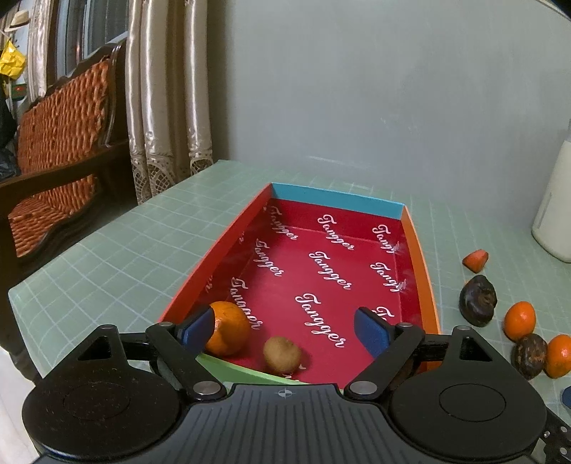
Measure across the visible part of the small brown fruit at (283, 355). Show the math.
True size ≈ 2.6 cm
Opposite edges: (263, 355), (301, 355)
Size in pixels = 301 - 263 = 38 px
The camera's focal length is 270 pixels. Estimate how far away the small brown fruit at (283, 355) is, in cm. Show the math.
Distance from the camera = focal length × true size / size in pixels = 270 × 2.6 / 38 = 18.5 cm
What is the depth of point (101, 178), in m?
0.607
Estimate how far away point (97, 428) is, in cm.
3.7
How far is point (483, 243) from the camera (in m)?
0.337
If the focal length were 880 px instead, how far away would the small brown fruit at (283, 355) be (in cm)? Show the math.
Distance from the camera = focal length × true size / size in pixels = 880 × 2.6 / 38 = 60.2 cm
